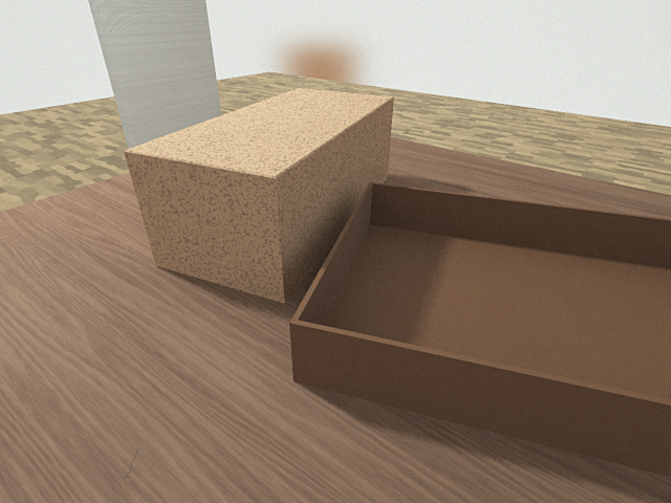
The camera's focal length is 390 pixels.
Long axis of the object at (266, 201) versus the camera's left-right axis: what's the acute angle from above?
67°
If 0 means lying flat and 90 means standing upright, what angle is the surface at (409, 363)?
90°
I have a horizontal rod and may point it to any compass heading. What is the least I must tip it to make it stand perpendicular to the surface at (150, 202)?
0°
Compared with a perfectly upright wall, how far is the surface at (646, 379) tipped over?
90°
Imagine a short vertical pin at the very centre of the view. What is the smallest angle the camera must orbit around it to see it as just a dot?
58°
